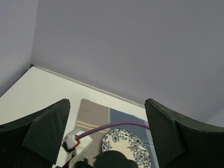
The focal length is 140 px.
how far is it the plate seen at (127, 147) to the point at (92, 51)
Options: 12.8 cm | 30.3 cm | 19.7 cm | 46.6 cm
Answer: 46.6 cm
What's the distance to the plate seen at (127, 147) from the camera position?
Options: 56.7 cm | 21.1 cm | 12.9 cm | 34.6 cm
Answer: 56.7 cm
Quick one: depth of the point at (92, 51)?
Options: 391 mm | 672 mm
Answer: 672 mm
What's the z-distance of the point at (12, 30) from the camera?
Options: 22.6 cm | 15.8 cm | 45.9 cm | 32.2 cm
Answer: 45.9 cm
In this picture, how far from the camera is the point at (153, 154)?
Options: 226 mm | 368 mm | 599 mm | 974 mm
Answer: 599 mm
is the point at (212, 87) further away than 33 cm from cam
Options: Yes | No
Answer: Yes
